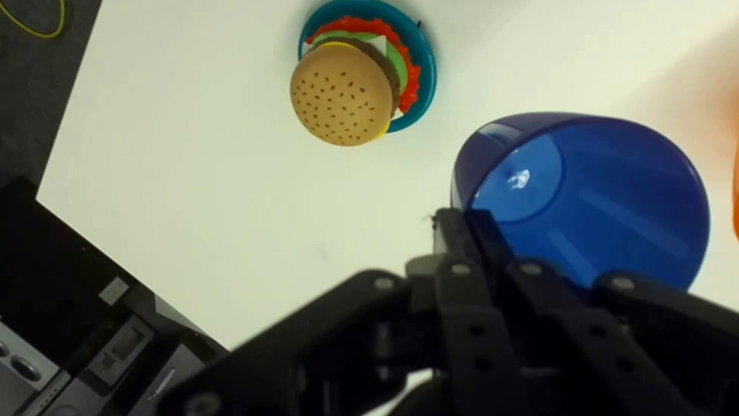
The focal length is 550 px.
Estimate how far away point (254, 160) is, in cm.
47.3
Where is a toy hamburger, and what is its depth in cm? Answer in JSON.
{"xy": [361, 80], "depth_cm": 31.5}
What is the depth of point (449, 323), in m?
0.100
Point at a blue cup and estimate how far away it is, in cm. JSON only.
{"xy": [586, 183], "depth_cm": 20.4}
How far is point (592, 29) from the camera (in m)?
0.313
